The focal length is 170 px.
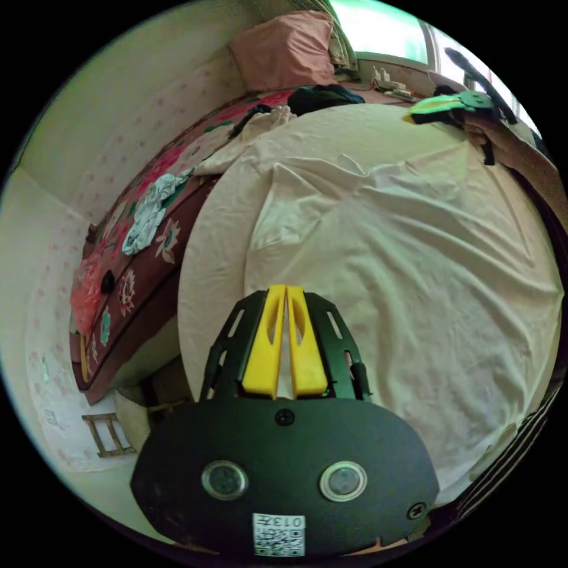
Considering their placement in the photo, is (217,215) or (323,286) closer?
(323,286)

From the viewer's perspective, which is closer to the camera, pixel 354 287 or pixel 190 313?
pixel 354 287

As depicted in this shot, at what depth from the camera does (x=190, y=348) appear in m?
0.24

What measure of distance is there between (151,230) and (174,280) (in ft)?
0.82

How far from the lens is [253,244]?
0.822 feet

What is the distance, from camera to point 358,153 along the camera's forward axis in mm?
255

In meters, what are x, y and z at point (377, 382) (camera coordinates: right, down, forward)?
(0.103, 0.107, 0.156)

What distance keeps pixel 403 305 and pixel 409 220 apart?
129mm

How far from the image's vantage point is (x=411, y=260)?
182 mm

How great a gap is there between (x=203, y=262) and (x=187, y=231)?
22.6cm

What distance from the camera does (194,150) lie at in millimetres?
701

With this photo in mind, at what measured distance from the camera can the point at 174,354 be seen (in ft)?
3.09

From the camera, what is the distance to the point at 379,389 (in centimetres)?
15.2

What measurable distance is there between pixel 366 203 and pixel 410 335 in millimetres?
196

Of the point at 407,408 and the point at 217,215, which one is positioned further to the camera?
the point at 217,215

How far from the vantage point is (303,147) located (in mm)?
300

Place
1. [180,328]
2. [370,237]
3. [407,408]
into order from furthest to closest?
[180,328] > [370,237] > [407,408]

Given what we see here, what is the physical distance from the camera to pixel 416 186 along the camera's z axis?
0.20m

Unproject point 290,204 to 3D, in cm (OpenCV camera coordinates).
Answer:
(0.6, -13.9, 25.4)

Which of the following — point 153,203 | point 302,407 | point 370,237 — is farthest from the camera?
point 153,203

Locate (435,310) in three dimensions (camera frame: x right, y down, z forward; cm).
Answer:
(18.7, 2.7, 15.7)

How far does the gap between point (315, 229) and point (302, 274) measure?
0.232 ft

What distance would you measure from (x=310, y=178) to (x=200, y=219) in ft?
0.80
